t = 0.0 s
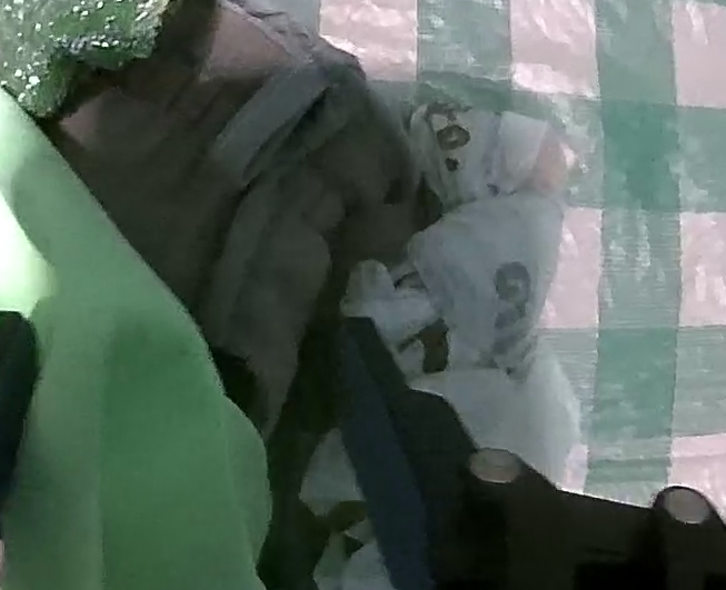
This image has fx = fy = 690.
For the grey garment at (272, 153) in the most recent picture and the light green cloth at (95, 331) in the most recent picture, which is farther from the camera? the grey garment
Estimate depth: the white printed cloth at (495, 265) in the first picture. approximately 156 millimeters
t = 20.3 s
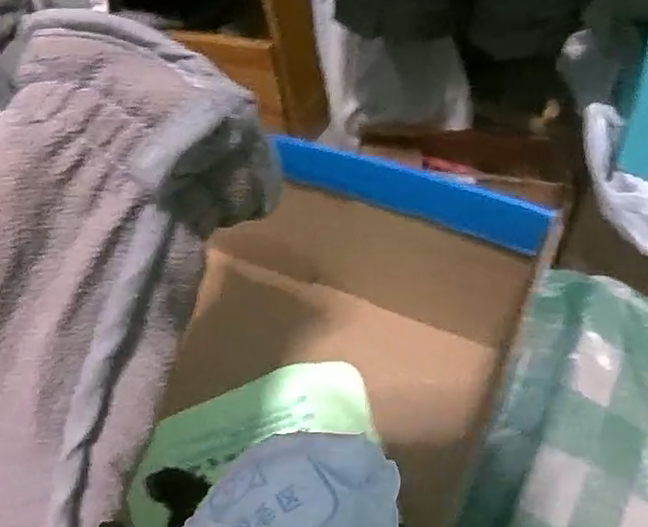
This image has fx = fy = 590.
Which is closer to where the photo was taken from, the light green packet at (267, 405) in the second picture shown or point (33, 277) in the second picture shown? point (33, 277) in the second picture shown
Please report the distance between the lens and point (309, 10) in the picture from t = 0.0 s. approximately 191 millimeters
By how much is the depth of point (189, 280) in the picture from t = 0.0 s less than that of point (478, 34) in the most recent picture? 387 millimeters
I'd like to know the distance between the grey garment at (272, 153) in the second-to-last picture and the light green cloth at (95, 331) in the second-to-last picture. approximately 53 millimeters
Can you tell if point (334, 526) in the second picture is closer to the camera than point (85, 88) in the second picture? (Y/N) Y
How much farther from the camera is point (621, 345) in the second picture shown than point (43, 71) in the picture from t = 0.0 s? 175 millimeters
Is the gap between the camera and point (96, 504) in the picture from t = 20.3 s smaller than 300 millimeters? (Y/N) Y
